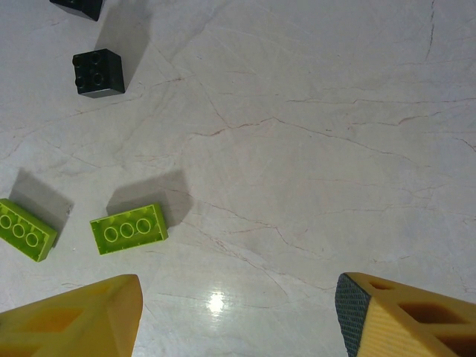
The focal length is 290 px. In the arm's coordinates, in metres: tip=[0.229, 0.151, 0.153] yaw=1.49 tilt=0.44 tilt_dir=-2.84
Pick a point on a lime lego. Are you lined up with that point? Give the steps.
Lime lego: pixel (128, 230)
Going straight down, the gripper lands at: (269, 213)
Offset right in the image ≈ -0.120 m
Offset up in the image ≈ -0.016 m
Image right, in the arm's axes = (cos(yaw), sin(yaw)) = (cos(1.49), sin(1.49)) = (0.081, 0.997)
Image up, in the arm's axes = (-sin(yaw), cos(yaw)) = (-0.997, 0.081)
Move = offset right · image right + offset up · image up = -0.120 · (0.081, 0.997) + (-0.016) · (-0.997, 0.081) = (0.006, -0.121) m
Goal = tip + move = (0.229, 0.151) + (0.006, -0.121) = (0.235, 0.030) m
Distance to move = √(0.006² + (-0.121)²) = 0.121 m
Lined up (within 0.02 m)? 0.121 ≥ 0.02, so no
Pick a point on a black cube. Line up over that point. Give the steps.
Black cube: pixel (97, 72)
Going straight down, the gripper lands at: (269, 213)
Offset right in the image ≈ -0.130 m
Offset up in the image ≈ 0.113 m
Image right, in the arm's axes = (cos(yaw), sin(yaw)) = (cos(1.49), sin(1.49)) = (0.081, 0.997)
Image up, in the arm's axes = (-sin(yaw), cos(yaw)) = (-0.997, 0.081)
Move = offset right · image right + offset up · image up = -0.130 · (0.081, 0.997) + 0.113 · (-0.997, 0.081) = (-0.123, -0.120) m
Goal = tip + move = (0.229, 0.151) + (-0.123, -0.120) = (0.106, 0.031) m
Distance to move = √((-0.123)² + (-0.120)²) = 0.172 m
Lined up already (within 0.02 m)? 0.172 ≥ 0.02, so no
